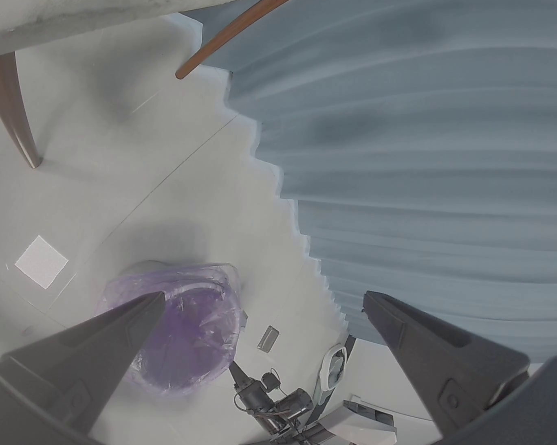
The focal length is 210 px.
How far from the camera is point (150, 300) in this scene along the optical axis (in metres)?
0.078

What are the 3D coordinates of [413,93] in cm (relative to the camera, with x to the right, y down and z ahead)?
(33.6, -29.8, 40.5)

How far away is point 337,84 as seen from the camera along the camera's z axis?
41.8 cm

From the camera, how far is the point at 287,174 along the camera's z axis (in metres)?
0.837

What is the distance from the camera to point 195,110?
1.737 ft

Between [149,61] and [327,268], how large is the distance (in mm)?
1230

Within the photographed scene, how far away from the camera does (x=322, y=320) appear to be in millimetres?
1445

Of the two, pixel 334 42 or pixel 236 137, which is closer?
pixel 334 42

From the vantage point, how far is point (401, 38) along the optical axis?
279 mm

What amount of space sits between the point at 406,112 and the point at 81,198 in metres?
0.784

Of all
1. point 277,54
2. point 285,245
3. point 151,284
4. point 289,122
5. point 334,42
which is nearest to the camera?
point 151,284

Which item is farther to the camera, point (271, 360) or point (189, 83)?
point (271, 360)

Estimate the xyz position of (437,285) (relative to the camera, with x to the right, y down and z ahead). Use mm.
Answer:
(740, 311, 852)

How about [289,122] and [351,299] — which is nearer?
[289,122]

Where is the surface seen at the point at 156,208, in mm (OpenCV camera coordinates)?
(-310, -29, 488)

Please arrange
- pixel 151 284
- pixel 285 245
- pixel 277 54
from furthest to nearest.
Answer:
1. pixel 285 245
2. pixel 277 54
3. pixel 151 284

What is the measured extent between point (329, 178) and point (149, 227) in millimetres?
587

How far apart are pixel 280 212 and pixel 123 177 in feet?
2.068

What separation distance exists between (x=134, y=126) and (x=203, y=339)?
516mm

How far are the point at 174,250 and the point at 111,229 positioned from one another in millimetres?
179

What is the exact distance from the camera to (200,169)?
57.7cm

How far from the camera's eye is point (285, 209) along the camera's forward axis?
939 mm

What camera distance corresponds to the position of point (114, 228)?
40.7 centimetres
